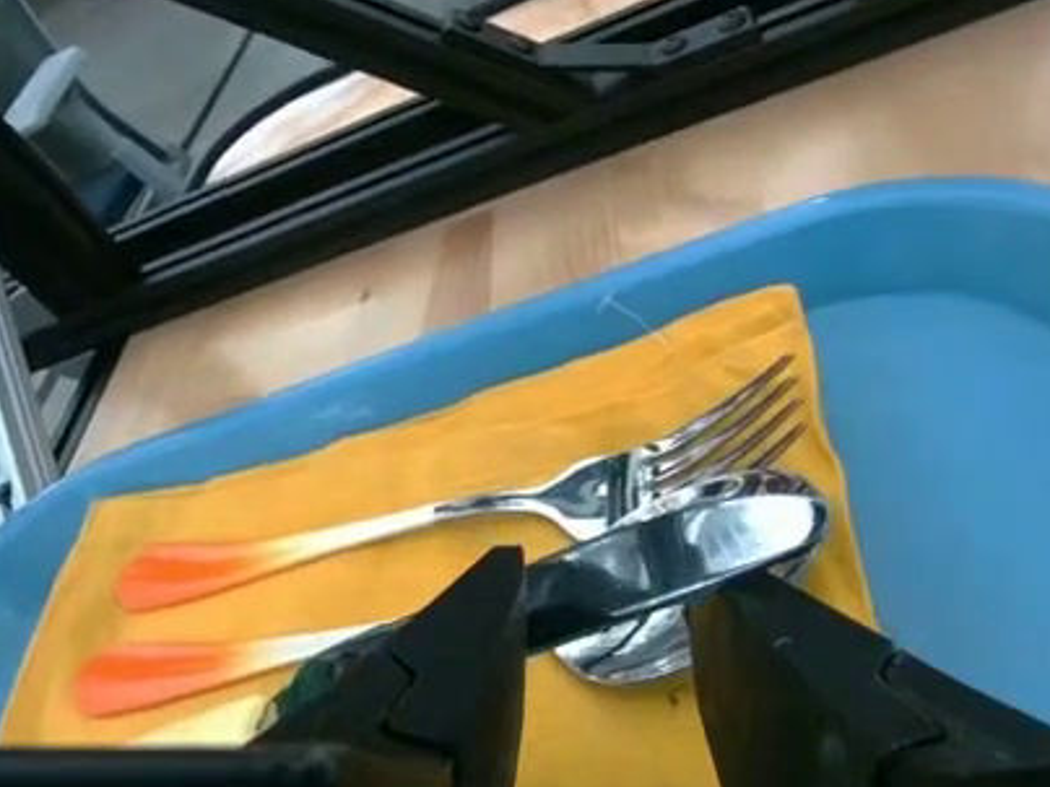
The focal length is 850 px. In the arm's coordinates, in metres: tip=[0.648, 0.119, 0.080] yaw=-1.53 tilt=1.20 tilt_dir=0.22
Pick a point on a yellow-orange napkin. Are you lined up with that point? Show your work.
Yellow-orange napkin: pixel (336, 481)
Going straight down, the gripper lands at: (734, 778)
Offset right in the image ≈ -0.093 m
Offset up in the image ≈ 0.095 m
Image right, in the arm's axes = (cos(yaw), sin(yaw)) = (cos(-1.53), sin(-1.53)) = (0.041, -0.999)
Image up, in the arm's axes = (-sin(yaw), cos(yaw)) = (0.999, 0.041)
Move = offset right × image right + offset up × image up = -0.093 × (0.041, -0.999) + 0.095 × (0.999, 0.041) = (0.091, 0.097) m
Target = tip + move = (0.648, 0.119) + (0.091, 0.097) = (0.739, 0.216) m
Length of the move = √(0.091² + 0.097²) = 0.133 m
Lined up (within 0.02 m)? 0.133 ≥ 0.02, so no
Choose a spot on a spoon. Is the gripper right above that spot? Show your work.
Spoon: pixel (708, 546)
Going straight down, the gripper lands at: (734, 778)
Offset right in the image ≈ 0.016 m (measured in the arm's xy plane; from this camera angle, the point appears left of the landing spot)
Offset up in the image ≈ -0.006 m (measured in the arm's xy plane; from this camera angle, the point appears above the landing spot)
Image right, in the arm's axes = (cos(yaw), sin(yaw)) = (cos(-1.53), sin(-1.53)) = (0.041, -0.999)
Image up, in the arm's axes = (-sin(yaw), cos(yaw)) = (0.999, 0.041)
Move = offset right × image right + offset up × image up = 0.016 × (0.041, -0.999) + (-0.006) × (0.999, 0.041) = (-0.005, -0.016) m
Target = tip + move = (0.648, 0.119) + (-0.005, -0.016) = (0.643, 0.103) m
Length of the move = √((-0.005)² + (-0.016)²) = 0.017 m
Lined up (within 0.02 m)? 0.017 < 0.02, so yes
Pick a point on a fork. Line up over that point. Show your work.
Fork: pixel (544, 502)
Going straight down, the gripper lands at: (734, 778)
Offset right in the image ≈ -0.031 m
Offset up in the image ≈ 0.067 m
Image right, in the arm's axes = (cos(yaw), sin(yaw)) = (cos(-1.53), sin(-1.53)) = (0.041, -0.999)
Image up, in the arm's axes = (-sin(yaw), cos(yaw)) = (0.999, 0.041)
Move = offset right × image right + offset up × image up = -0.031 × (0.041, -0.999) + 0.067 × (0.999, 0.041) = (0.066, 0.034) m
Target = tip + move = (0.648, 0.119) + (0.066, 0.034) = (0.714, 0.153) m
Length of the move = √(0.066² + 0.034²) = 0.074 m
Lined up before moving (within 0.02 m)? 0.074 ≥ 0.02, so no
